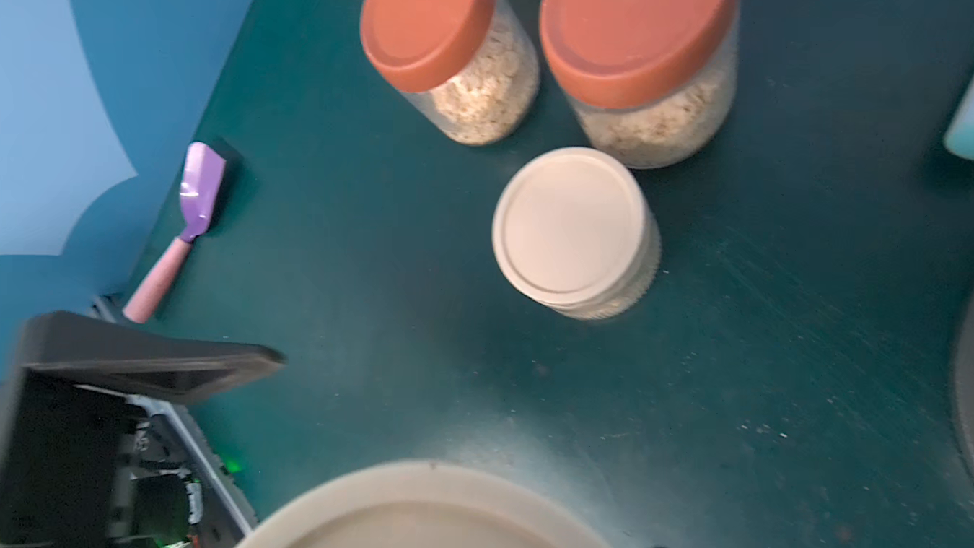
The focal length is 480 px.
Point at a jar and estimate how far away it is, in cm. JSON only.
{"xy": [447, 45], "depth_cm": 26.8}
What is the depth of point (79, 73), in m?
0.516
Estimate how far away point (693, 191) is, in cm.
29.3
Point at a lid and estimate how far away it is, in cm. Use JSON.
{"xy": [640, 0], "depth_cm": 21.3}
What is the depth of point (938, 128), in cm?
23.8
